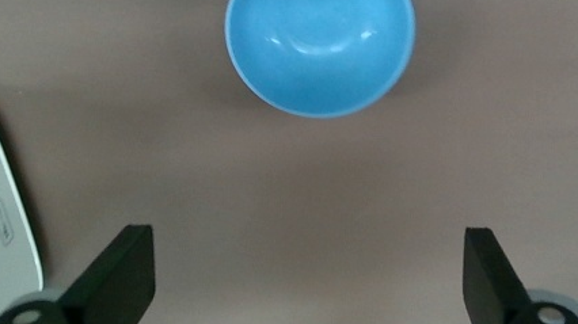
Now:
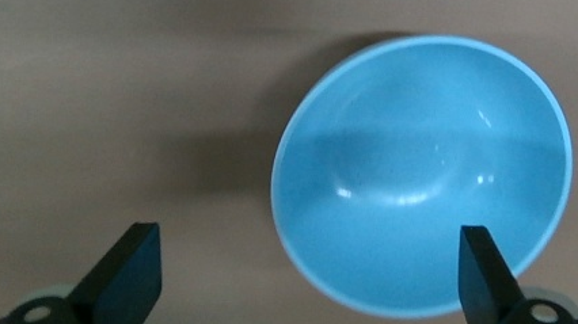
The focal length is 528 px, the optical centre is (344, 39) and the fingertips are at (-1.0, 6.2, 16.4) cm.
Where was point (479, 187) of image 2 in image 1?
[369, 38]
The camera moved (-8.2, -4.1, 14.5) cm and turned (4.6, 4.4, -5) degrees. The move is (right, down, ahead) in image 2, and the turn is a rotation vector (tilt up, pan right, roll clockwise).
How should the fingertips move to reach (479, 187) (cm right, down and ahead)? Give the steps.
Match in image 1: (369, 38)
Lens distortion: small
With the camera's turn undone = (369, 38) rotated by (-4.6, -4.4, 5) degrees = (327, 81)
Parallax in x = 327 - 479 = -152 px
Pixels from centre = 327 - 344 = -17 px
Depth = (focal length * move right - pixels from centre * move ahead) / parallax = (528 * (-8.2) - (-17) * 14.5) / (-152) = (-4329.6 - (-246.5)) / (-152) = -4083.1 / (-152) = 26.9 cm
Right of the camera = (x - centre x) * depth / focal length = (479 - 344) * 26.9 / 528 = 6.9 cm
Down from the camera = (y - centre y) * depth / focal length = (187 - 39) * 26.9 / 528 = 7.5 cm
From the fingertips = (right, down, depth) - fingertips = (6.9, 7.5, 26.9) - (-1.0, 6.2, 16.4) = (7.9, 1.3, 10.5) cm
Would closing now pinch that exact spot? no
